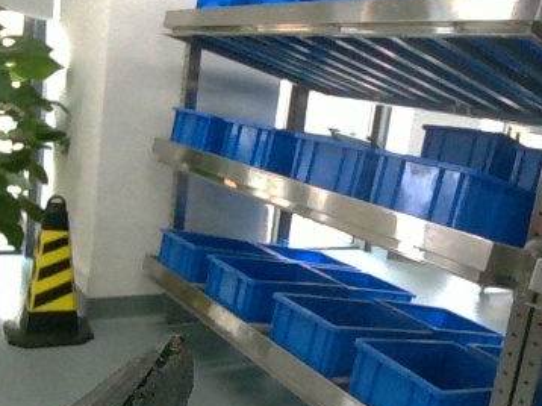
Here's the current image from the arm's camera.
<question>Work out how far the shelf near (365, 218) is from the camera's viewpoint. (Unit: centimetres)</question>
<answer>That's 166.8 centimetres.</answer>
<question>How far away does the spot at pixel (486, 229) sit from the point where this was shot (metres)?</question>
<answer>It's roughly 1.464 metres from the lens.</answer>
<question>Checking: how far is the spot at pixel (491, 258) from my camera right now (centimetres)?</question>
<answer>131.5 centimetres from the camera.</answer>
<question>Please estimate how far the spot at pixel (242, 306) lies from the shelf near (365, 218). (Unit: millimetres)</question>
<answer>My estimate is 785 millimetres.</answer>
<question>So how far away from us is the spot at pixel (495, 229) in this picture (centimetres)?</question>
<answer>The depth is 147.5 centimetres.</answer>
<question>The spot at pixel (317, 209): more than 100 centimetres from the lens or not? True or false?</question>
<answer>True.</answer>
